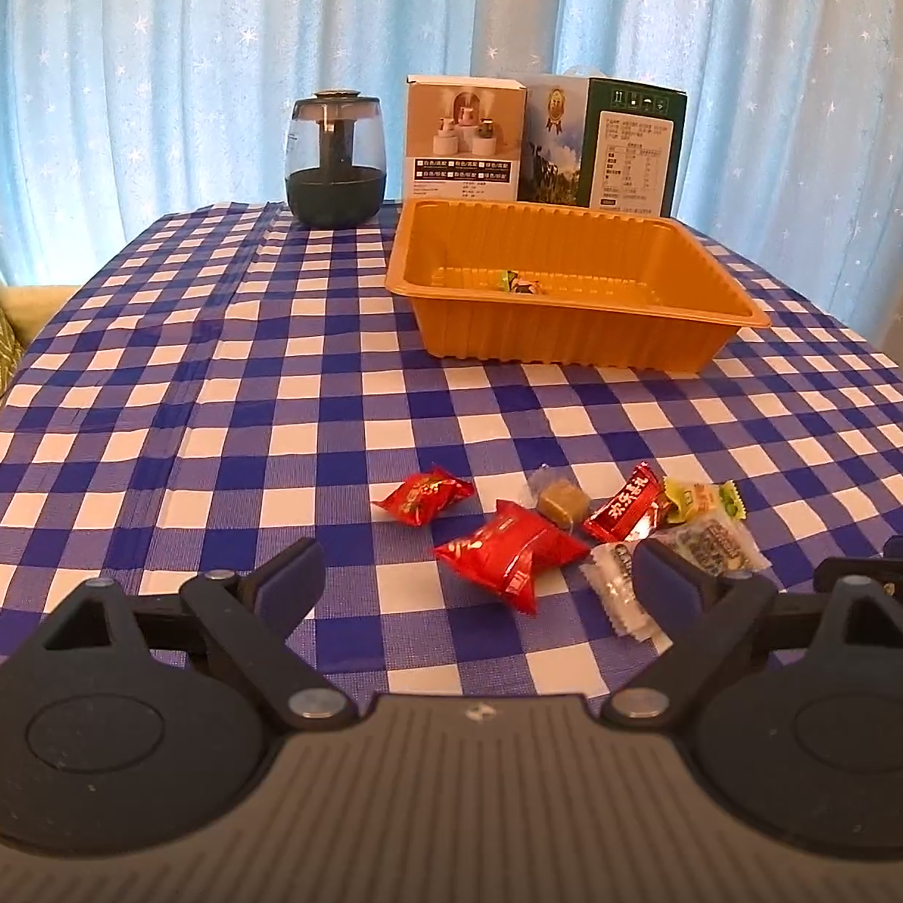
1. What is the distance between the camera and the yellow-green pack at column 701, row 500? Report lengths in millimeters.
271 mm.
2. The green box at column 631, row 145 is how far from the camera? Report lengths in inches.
20.5 in.
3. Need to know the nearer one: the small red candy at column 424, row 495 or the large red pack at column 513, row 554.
The large red pack.
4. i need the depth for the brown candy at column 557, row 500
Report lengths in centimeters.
26.6 cm.
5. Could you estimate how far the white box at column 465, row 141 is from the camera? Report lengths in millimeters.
563 mm.
